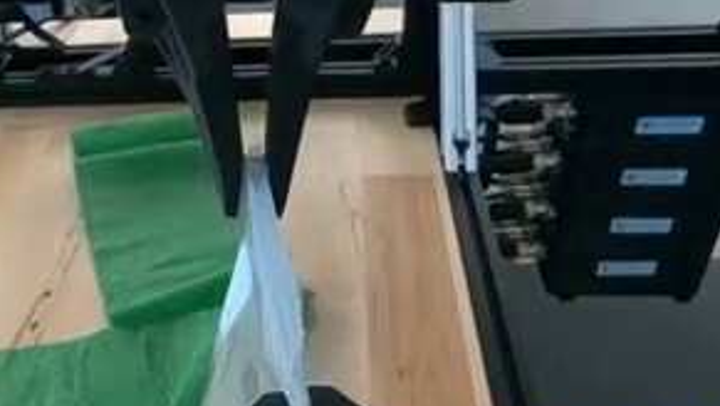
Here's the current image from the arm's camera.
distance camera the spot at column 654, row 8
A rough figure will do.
approx. 2886 millimetres
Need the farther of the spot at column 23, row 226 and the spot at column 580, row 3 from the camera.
the spot at column 580, row 3
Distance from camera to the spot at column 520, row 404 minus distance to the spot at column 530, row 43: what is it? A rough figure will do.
approx. -281 millimetres
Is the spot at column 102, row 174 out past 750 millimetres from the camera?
no
